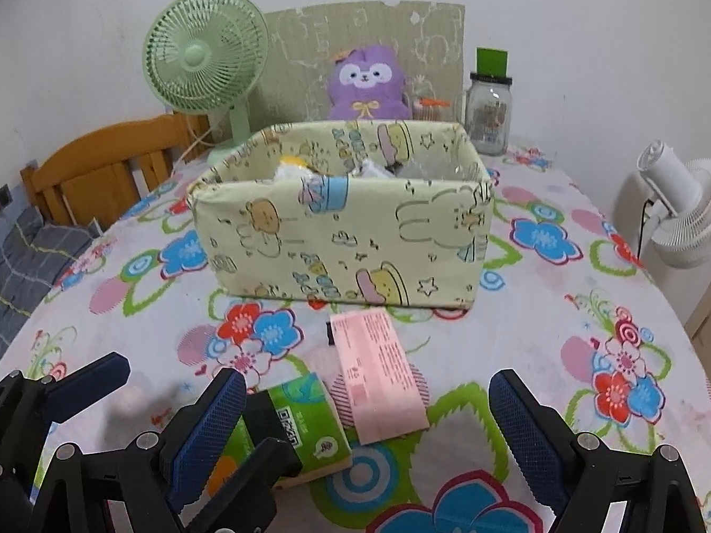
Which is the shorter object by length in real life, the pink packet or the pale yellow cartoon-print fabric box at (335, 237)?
the pink packet
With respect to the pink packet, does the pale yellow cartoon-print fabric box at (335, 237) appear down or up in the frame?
up
